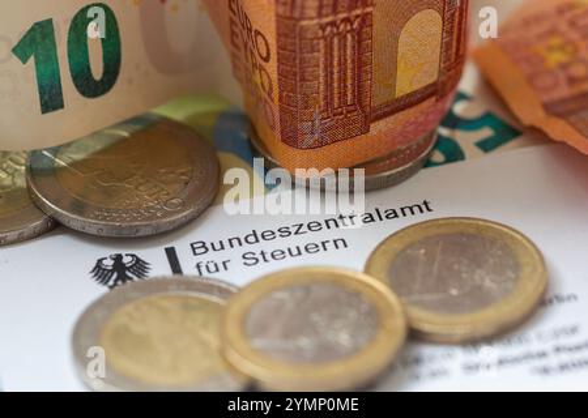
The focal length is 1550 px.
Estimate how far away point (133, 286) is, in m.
0.200
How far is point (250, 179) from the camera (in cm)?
22.1
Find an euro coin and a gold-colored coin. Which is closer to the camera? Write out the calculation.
Euro coin: at (127, 178), depth ≈ 21.6 cm
Gold-colored coin: at (314, 329), depth ≈ 19.0 cm
Compare the depths: 19.0 < 21.6
Closer: gold-colored coin
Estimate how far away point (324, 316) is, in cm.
19.2
